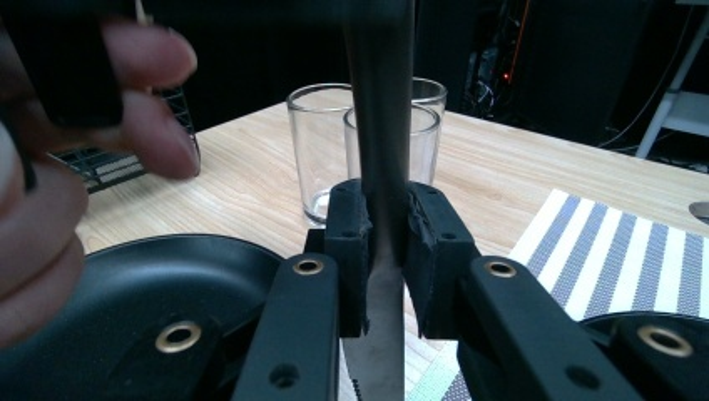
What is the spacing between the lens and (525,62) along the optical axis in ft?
5.867

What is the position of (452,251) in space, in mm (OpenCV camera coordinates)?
(21, 11, 78)

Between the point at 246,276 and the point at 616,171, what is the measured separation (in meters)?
0.391

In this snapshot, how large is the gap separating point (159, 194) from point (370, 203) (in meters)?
0.343

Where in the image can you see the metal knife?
[380, 126]

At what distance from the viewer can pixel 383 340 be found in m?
0.104

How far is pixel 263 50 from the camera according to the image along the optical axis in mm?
1310

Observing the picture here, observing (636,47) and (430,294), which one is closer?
(430,294)

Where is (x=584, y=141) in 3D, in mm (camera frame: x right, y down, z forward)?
(952, -245, 1487)

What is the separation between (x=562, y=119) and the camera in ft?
5.253

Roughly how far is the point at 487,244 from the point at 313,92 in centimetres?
18.8

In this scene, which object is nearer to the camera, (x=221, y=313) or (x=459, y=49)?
(x=221, y=313)

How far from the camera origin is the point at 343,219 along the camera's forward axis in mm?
85

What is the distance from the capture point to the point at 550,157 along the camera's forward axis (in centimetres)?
41.4

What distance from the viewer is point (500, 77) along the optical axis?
6.009 ft

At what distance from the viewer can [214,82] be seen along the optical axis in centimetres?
124.1

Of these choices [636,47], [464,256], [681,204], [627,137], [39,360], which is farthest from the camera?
[627,137]

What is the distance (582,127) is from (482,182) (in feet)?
4.623
